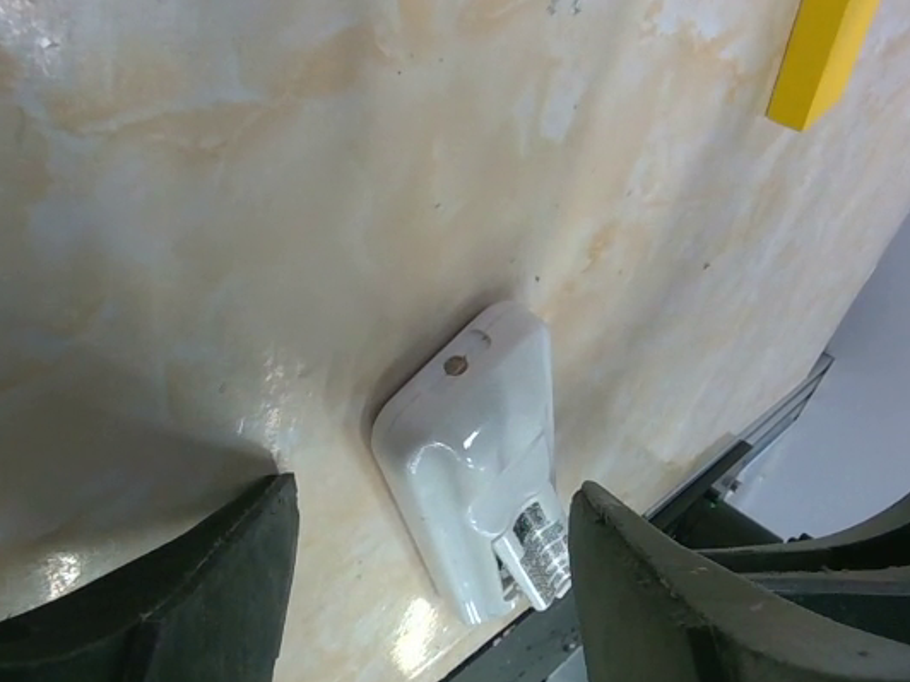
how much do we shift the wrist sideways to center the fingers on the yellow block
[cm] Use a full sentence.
Measured left/right from the fingertips, the yellow block sits 11.7 centimetres right.
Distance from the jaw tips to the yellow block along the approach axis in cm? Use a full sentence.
Depth-wise, along the approach, the yellow block lies in front of the fingers by 13.2 centimetres.
